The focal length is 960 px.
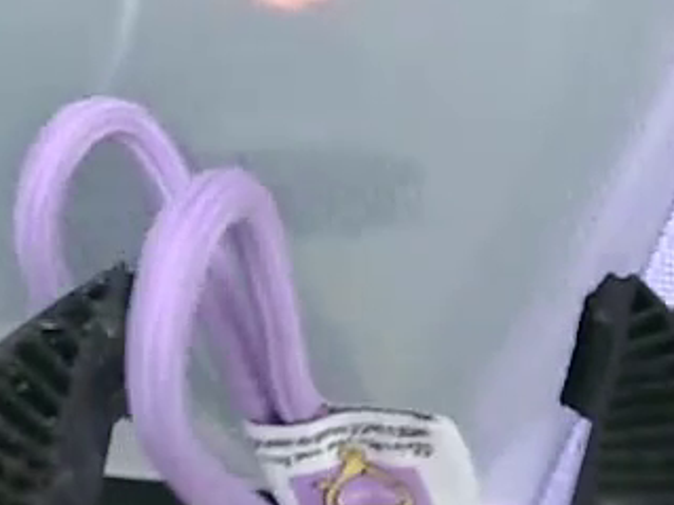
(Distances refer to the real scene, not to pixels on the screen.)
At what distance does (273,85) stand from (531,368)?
0.275 ft

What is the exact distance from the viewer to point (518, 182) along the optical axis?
0.20 m

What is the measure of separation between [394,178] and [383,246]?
1.3cm

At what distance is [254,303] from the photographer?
0.15 metres

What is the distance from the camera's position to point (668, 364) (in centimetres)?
11.3

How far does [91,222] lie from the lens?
166 mm

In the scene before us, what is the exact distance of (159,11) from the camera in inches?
6.28

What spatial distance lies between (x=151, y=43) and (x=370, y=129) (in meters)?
0.05

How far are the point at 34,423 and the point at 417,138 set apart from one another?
0.10 meters

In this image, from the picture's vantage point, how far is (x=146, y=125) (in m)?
0.15

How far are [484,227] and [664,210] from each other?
0.04 meters

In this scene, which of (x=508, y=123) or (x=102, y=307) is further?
(x=508, y=123)

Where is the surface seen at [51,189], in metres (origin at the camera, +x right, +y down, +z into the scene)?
(-0.044, -0.010, 0.144)

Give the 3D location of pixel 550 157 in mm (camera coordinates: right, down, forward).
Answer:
(43, -20, 201)

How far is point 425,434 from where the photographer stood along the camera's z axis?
158 millimetres

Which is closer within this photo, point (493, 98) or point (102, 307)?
point (102, 307)

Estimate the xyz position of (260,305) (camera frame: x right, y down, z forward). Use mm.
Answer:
(-12, 8, 150)

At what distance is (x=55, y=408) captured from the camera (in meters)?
0.11

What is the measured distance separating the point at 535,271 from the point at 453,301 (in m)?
0.02

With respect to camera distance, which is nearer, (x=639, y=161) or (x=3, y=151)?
(x=3, y=151)

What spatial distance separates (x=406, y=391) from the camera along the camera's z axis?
0.654 feet
